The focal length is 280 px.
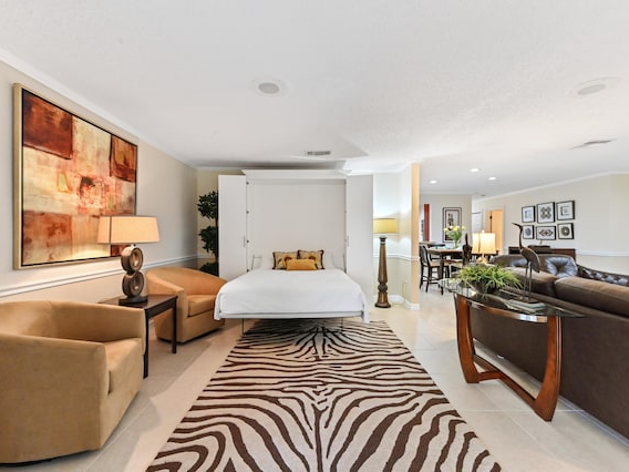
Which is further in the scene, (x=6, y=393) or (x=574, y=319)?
(x=574, y=319)

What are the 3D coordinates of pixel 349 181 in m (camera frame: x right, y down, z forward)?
(0.58, -0.91, 4.73)

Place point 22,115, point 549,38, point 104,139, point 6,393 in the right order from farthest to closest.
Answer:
point 104,139, point 22,115, point 549,38, point 6,393

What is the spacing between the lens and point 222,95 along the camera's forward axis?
253 centimetres

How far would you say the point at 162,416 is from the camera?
197cm

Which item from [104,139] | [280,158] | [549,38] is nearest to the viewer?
[549,38]

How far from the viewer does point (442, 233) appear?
340 inches

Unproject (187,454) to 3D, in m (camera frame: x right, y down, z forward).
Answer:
(-0.72, 1.24, 1.61)

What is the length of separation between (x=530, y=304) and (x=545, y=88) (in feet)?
5.93

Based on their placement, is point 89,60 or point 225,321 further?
point 225,321

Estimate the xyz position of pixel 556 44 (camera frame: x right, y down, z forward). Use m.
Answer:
(1.56, -1.23, 1.82)

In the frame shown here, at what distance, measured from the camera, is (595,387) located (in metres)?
1.79

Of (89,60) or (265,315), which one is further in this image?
(265,315)

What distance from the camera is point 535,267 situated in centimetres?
226

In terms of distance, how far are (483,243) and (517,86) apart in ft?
5.39

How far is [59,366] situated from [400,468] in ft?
6.29

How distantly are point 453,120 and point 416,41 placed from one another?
58.5 inches

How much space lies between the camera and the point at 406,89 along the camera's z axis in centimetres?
240

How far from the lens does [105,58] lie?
2007 mm

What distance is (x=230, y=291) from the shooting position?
3183 millimetres

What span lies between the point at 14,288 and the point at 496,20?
142 inches

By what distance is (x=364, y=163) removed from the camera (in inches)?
190

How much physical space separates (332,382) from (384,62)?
254 cm
